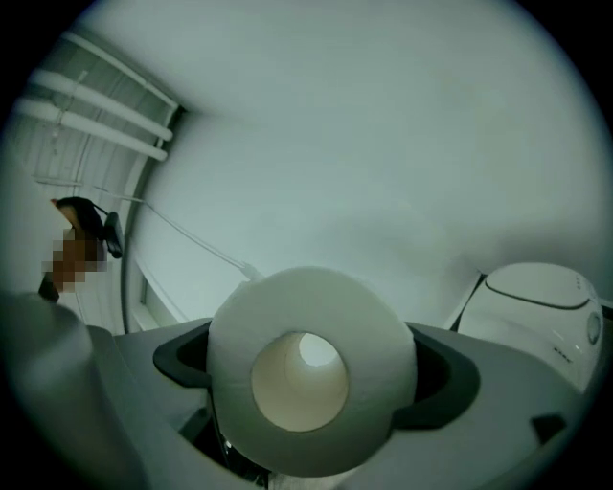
the spot at 224,285 depth (from camera) (mm)	777
estimated 3D distance, the spot at 203,309 to the spot at 190,280 (mm)	259
depth reading for the spot at 207,257 (mm)	819
the spot at 228,291 distance to camera (mm)	775
depth to the spot at 190,280 (mm)	963
the spot at 207,257 / the spot at 224,285 distance (mm)	223
measured depth of the spot at 203,309 (mm)	916
